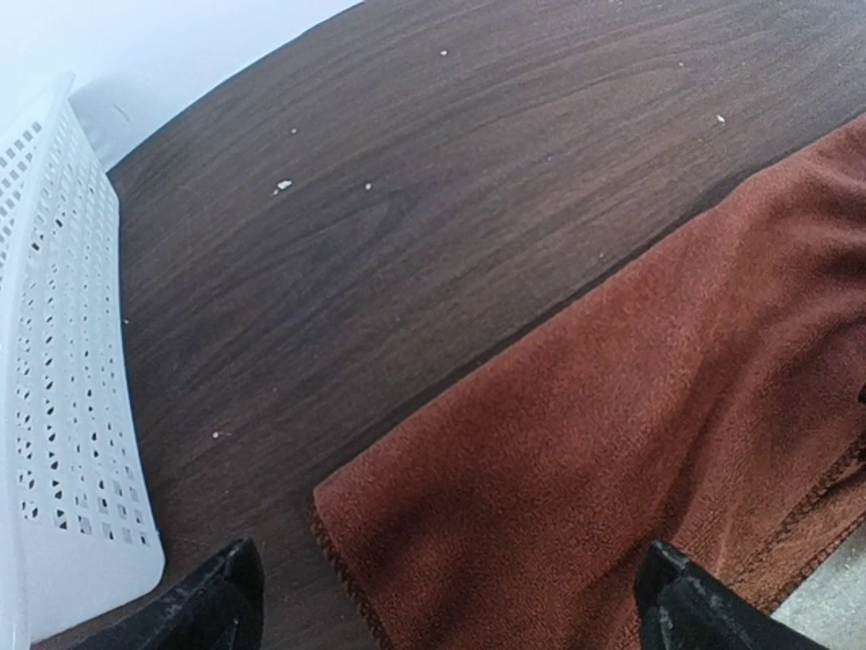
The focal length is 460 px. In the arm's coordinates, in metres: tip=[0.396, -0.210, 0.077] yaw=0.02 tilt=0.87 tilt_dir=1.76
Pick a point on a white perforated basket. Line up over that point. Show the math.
White perforated basket: pixel (79, 540)
Where the gripper would land: (480, 561)
Error right in the image ~ -0.126 m
Error up in the image ~ -0.008 m (measured parallel to the ground, though from here the point appears above the landing spot)
Image right, in the arm's axes = (cos(yaw), sin(yaw)) = (cos(0.02), sin(0.02)) = (1.000, 0.020)
Image up, in the arm's axes = (-sin(yaw), cos(yaw)) = (-0.020, 1.000)
Move = error right * image right + error up * image up = -0.126 * (1.000, 0.020) + (-0.008) * (-0.020, 1.000) = (-0.126, -0.011) m
Goal = tip + move = (0.396, -0.210) + (-0.126, -0.011) = (0.270, -0.221) m
Length of the move = sqrt((-0.126)**2 + (-0.011)**2) = 0.126 m
Lined up before moving (within 0.02 m)? 0.126 >= 0.02, so no
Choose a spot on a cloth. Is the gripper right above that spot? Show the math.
Cloth: pixel (684, 409)
Where the gripper would land: (480, 561)
Error right in the image ~ 0.074 m
Error up in the image ~ 0.048 m
Image right, in the arm's axes = (cos(yaw), sin(yaw)) = (cos(0.02), sin(0.02)) = (1.000, 0.020)
Image up, in the arm's axes = (-sin(yaw), cos(yaw)) = (-0.020, 1.000)
Move = error right * image right + error up * image up = 0.074 * (1.000, 0.020) + 0.048 * (-0.020, 1.000) = (0.073, 0.049) m
Goal = tip + move = (0.396, -0.210) + (0.073, 0.049) = (0.469, -0.161) m
Length of the move = sqrt(0.073**2 + 0.049**2) = 0.088 m
Lined up (within 0.02 m)? 0.088 >= 0.02, so no
